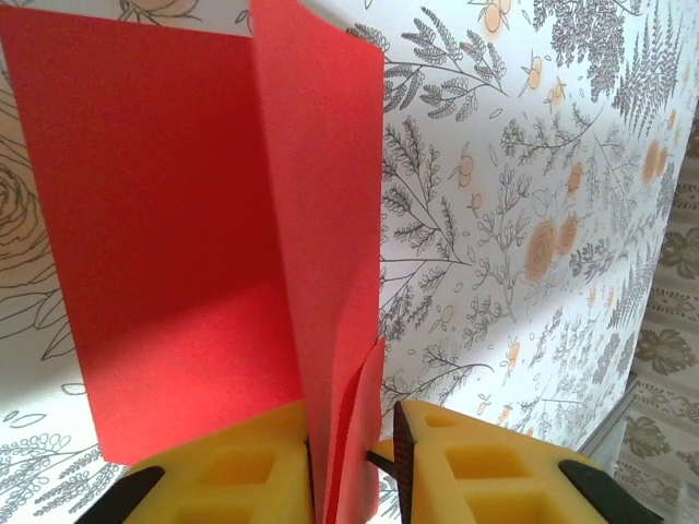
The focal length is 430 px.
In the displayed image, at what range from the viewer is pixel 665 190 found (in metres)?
0.45

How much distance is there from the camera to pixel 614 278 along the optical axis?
1.295 ft

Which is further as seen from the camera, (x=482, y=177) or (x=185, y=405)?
(x=482, y=177)

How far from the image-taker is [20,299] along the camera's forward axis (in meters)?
0.09

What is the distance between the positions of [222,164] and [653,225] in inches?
19.72

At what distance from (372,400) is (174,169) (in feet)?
0.37

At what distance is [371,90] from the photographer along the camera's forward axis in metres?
0.14

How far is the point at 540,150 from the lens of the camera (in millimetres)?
231

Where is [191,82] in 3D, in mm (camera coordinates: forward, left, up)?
(95, 36, 41)

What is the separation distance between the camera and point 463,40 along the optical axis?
0.541ft

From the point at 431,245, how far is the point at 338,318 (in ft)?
0.21

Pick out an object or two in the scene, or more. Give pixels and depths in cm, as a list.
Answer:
- sheet (164, 218): 9.9 cm

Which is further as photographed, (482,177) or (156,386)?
(482,177)

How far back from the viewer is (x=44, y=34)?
78 mm

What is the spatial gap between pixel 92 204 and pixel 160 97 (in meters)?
0.03

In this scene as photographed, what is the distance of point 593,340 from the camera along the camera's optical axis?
39.8 centimetres

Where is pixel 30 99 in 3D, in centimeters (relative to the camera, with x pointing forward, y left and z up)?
(8.0, 6.1, 3.1)

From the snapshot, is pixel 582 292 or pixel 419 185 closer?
pixel 419 185
